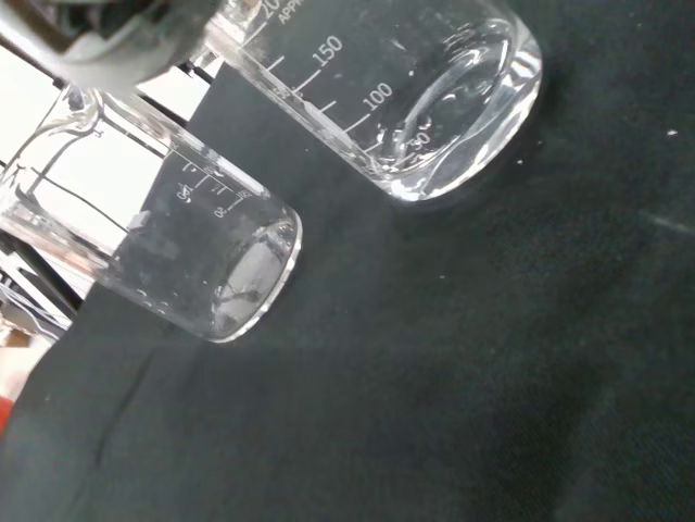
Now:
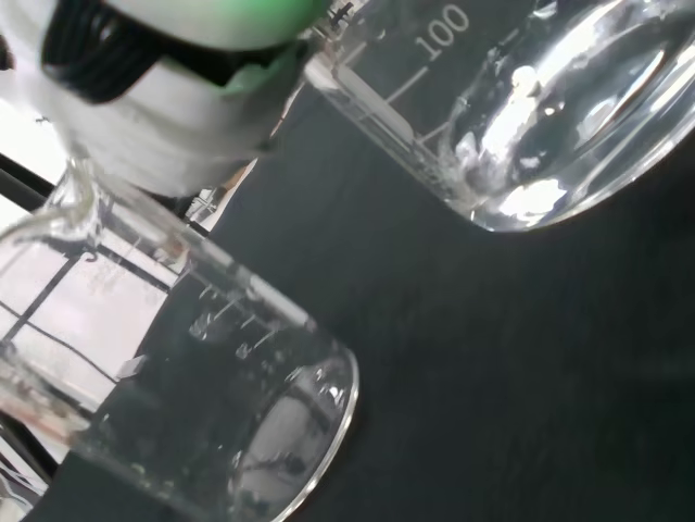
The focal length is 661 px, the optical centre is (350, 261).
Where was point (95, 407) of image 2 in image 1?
[111, 252]
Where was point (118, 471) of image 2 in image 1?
[129, 294]
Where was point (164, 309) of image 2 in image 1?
[159, 176]
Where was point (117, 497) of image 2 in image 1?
[131, 320]
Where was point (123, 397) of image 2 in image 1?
[132, 243]
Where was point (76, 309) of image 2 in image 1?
[92, 179]
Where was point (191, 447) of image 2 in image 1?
[180, 279]
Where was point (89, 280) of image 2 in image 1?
[100, 158]
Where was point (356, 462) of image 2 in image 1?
[298, 294]
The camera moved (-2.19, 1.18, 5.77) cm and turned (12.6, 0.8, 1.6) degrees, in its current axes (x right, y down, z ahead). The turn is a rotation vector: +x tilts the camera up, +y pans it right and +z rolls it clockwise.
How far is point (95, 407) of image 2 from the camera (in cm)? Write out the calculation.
In image 1: (111, 252)
Lens distortion: small
With the camera's turn undone = (111, 252) rotated by (-12.6, -0.8, -1.6) degrees = (97, 407)
Disparity in x = 97 - 95 = 2 px, too small to triangulate
Estimated depth ≈ 15.7 cm
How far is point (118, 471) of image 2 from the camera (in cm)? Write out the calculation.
In image 1: (129, 294)
Lens distortion: small
With the camera's turn undone = (129, 294) rotated by (-12.6, -0.8, -1.6) degrees = (113, 451)
Disparity in y = 451 - 471 = -20 px
Pixels from centre = 451 - 261 = 190 px
Depth = (focal length × move down - pixels from centre × move ahead) / disparity = (661 × 1.18 - 190 × 5.77) / (-20) = (779.98 - 1096.3) / (-20) = -316.32 / (-20) = 15.8 cm
